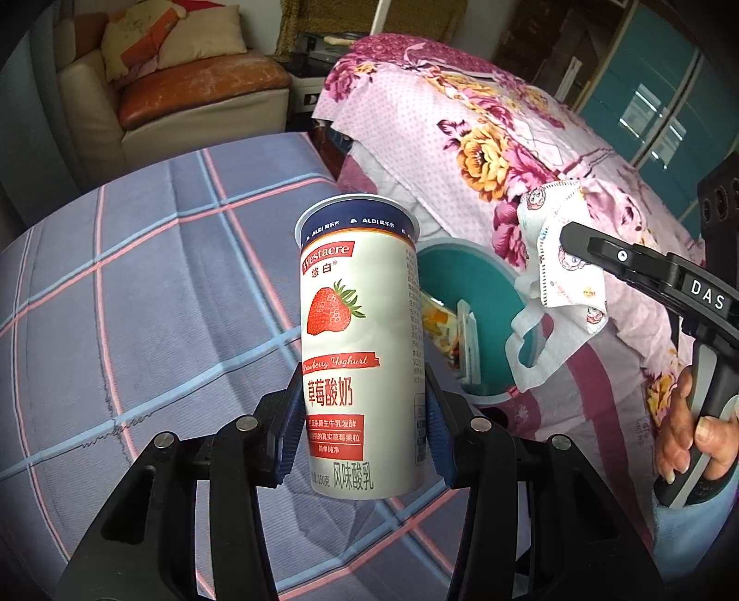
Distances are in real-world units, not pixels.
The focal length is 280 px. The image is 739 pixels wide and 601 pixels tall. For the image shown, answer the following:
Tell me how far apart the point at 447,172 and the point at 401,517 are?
0.48 meters

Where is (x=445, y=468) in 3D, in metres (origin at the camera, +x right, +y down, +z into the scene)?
(0.024, 0.047, 0.068)

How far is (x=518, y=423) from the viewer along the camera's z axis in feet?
1.64

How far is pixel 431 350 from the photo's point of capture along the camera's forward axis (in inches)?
9.28

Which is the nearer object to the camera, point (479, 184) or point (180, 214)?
point (180, 214)

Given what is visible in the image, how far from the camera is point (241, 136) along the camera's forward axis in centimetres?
86.1

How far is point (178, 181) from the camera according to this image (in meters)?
0.27

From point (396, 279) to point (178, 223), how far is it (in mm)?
255

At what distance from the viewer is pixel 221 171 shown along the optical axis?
290mm

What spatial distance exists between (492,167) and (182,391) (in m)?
0.47

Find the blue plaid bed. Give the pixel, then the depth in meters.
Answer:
(153, 301), 0.196 meters

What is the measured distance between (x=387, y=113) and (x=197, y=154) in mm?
365

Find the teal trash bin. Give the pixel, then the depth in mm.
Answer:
(467, 278), 437 mm

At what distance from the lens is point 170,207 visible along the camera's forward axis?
246 millimetres

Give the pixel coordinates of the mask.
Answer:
(554, 282)

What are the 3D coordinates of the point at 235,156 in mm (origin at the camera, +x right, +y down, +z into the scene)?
(-164, -188, 310)

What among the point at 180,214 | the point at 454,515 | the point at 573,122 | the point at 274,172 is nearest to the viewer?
the point at 454,515

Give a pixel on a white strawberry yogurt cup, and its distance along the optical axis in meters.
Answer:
(358, 352), 0.085 meters

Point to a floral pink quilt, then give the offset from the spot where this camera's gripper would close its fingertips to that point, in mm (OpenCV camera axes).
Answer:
(485, 139), offset (200, -295, 242)

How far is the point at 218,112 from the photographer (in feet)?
2.34

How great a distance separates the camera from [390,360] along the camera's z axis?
0.09 metres
